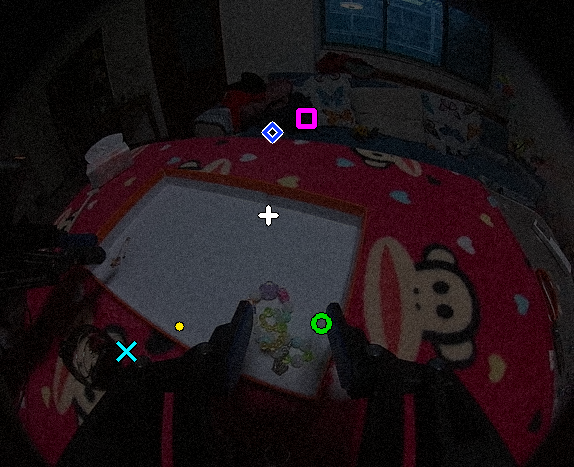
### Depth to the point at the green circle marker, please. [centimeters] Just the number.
17.2

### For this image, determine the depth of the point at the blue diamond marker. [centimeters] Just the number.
123.6

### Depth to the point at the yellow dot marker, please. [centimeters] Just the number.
16.9

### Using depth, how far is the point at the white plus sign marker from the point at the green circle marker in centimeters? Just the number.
13.6

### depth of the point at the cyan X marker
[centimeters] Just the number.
14.7

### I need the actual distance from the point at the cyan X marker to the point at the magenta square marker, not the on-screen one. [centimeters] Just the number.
136.8

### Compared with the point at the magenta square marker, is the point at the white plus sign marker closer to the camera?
yes

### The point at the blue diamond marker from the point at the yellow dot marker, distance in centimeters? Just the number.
132.5

